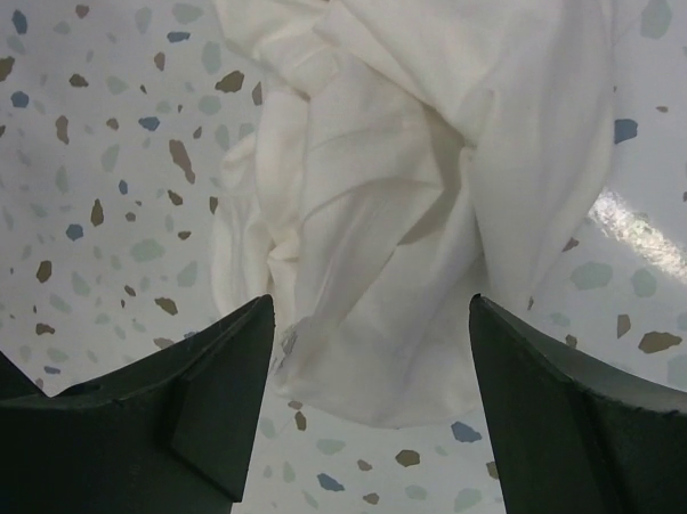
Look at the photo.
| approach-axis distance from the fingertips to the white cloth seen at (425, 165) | 7.6 centimeters |
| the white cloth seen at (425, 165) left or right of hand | right |
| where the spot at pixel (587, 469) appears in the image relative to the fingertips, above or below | below |
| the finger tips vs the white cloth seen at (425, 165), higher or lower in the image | lower |
